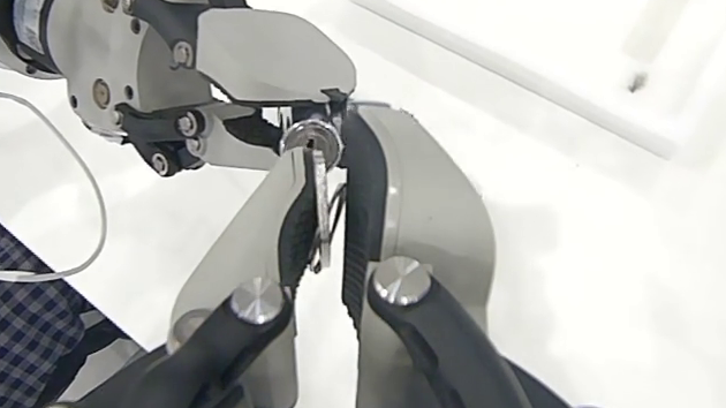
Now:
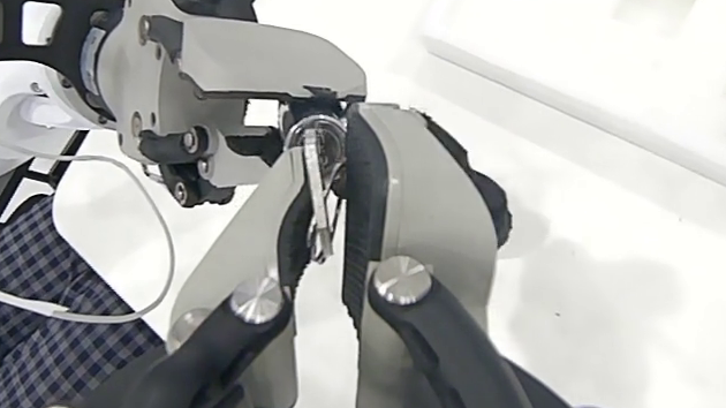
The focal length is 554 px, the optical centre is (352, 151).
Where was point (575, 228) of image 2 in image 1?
[485, 174]
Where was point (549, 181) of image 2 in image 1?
[460, 129]
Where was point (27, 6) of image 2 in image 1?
moved
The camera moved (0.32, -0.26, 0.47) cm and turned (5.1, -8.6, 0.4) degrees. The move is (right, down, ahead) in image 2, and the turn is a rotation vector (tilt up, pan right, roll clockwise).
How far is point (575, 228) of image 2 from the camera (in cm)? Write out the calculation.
Same point in image 1: (485, 174)
Lens distortion: small
Without the rotation = (485, 174) rotated by (-5.1, 8.6, -0.4) degrees = (579, 225)
Disparity in x = 579 - 575 = 4 px, too small to triangulate
Estimated depth ~ 42.9 cm
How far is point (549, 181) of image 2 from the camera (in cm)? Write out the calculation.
Same point in image 1: (460, 129)
Lens distortion: small
Without the rotation = (460, 129) rotated by (-5.1, 8.6, -0.4) degrees = (550, 177)
Disparity in y = 177 - 181 = -4 px, too small to triangulate
Estimated depth ~ 44.8 cm
